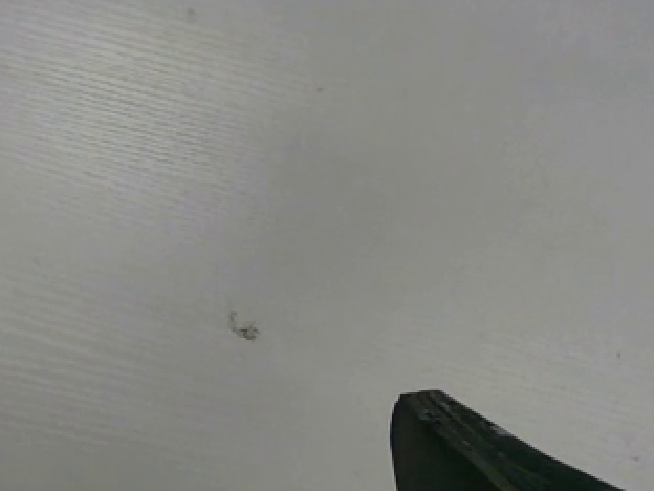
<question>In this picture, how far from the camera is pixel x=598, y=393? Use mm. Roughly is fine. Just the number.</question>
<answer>437</answer>
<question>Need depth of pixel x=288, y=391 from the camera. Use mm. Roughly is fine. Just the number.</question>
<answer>396</answer>
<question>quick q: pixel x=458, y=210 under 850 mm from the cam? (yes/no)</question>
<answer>yes</answer>
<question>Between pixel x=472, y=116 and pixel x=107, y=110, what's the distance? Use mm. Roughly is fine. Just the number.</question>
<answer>187</answer>
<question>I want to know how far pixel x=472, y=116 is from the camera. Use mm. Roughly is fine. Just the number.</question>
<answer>444</answer>
